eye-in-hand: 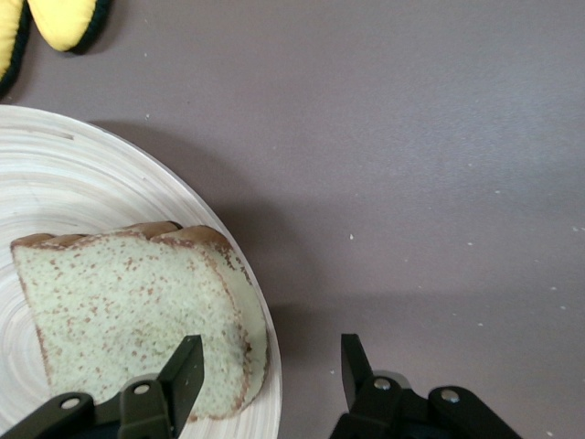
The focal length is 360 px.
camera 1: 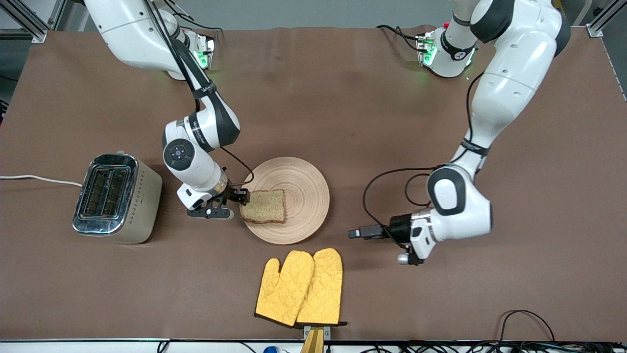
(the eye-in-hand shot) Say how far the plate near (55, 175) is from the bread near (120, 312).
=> Around 9.2 cm.
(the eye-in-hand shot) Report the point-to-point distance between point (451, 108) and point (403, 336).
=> It's about 14.0 cm.
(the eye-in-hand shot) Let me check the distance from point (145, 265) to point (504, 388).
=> It comes to 22.2 cm.
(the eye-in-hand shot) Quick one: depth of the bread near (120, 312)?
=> Roughly 19.0 cm.
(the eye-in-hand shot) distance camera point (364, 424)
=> 8.7 cm, roughly.
